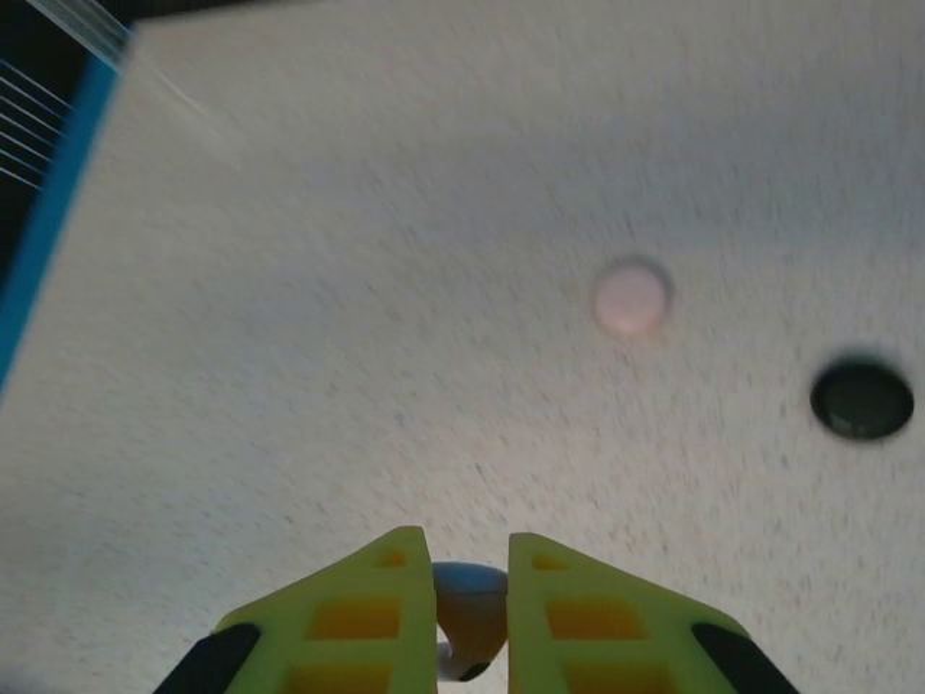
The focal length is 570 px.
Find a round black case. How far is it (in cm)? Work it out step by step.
Position in the image: (863, 401)
Edges: (831, 429), (892, 368)
Apparent size = √((892 − 831)² + (429 − 368)²) = 86 px
Real size ≈ 4.7 cm
Distance = focal length × real size ÷ apparent size = 570 × 4.7 ÷ 86 = 31.2 cm
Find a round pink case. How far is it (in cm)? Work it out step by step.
Position in the image: (632, 297)
Edges: (594, 301), (667, 301)
Apparent size = 667 − 594 = 73 px
Real size ≈ 4.6 cm
Distance = focal length × real size ÷ apparent size = 570 × 4.6 ÷ 73 = 35.9 cm
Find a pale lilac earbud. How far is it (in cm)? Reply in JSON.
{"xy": [473, 615], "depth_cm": 8.9}
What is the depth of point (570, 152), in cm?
43.6
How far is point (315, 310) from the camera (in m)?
0.475
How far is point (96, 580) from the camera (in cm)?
47.4
